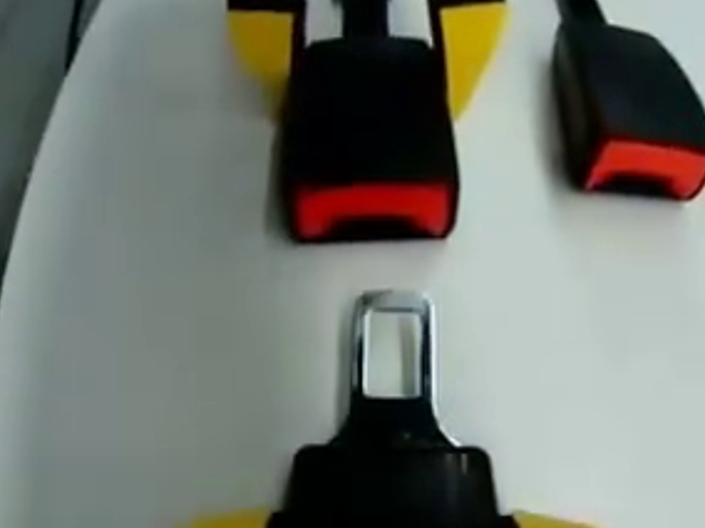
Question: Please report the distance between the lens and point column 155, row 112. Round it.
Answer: 19 centimeters

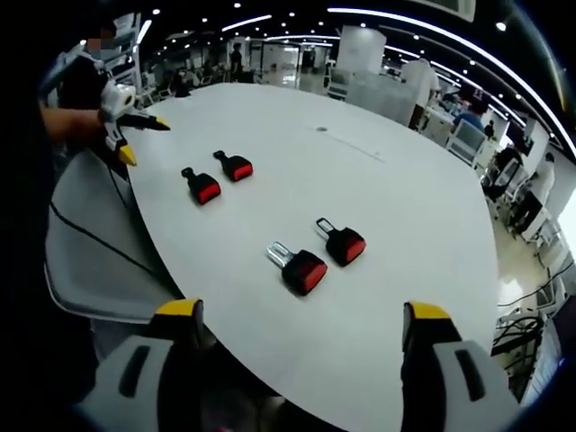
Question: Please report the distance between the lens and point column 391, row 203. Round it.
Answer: 38 centimeters

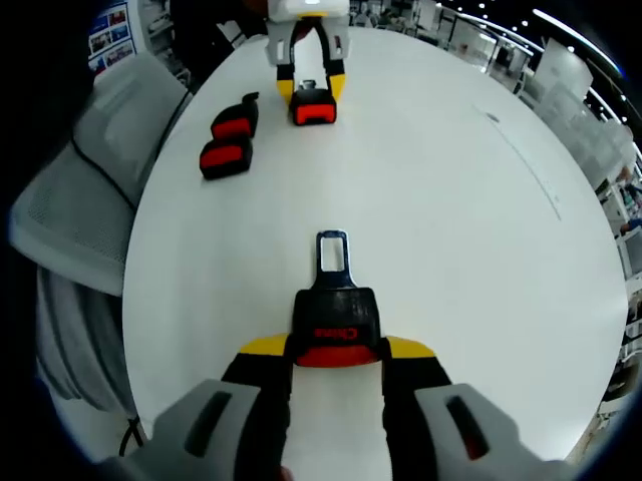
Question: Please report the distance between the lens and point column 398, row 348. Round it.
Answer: 9 centimeters

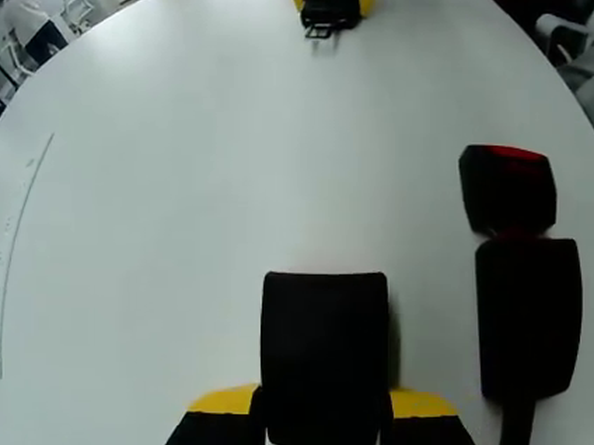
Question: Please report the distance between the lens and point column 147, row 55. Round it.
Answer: 28 centimeters

